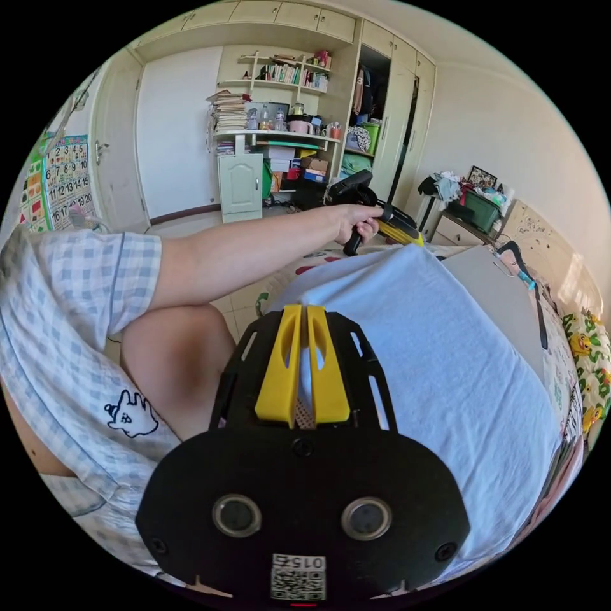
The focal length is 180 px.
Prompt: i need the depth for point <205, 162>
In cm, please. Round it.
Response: It's roughly 144 cm from the lens.

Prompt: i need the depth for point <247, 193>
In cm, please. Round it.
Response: It's roughly 153 cm from the lens.

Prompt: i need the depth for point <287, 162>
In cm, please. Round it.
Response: It's roughly 167 cm from the lens.

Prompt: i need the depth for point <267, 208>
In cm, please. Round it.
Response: It's roughly 216 cm from the lens.

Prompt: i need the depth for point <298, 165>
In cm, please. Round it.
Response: It's roughly 175 cm from the lens.

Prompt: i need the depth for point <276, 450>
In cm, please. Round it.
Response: It's roughly 4 cm from the lens.

